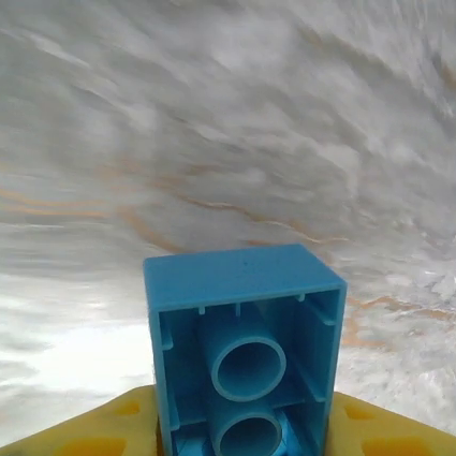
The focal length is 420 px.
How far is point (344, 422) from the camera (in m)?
0.074
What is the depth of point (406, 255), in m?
0.141
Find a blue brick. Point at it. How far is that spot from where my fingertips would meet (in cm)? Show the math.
Where the fingertips would meet: pixel (241, 416), depth ≈ 9.3 cm
Blue brick: pixel (246, 322), depth ≈ 7.1 cm
Forward = object depth - fingertip depth = 7.1 - 9.3 = -2.2 cm
Right of the fingertips ≈ 0.0 cm
Down from the fingertips ≈ -2.4 cm
Distance = √(forward² + right² + down²) = √((-2.2)² + 0.0² + (-2.4)²) = 3.3 cm
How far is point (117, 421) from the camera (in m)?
0.075
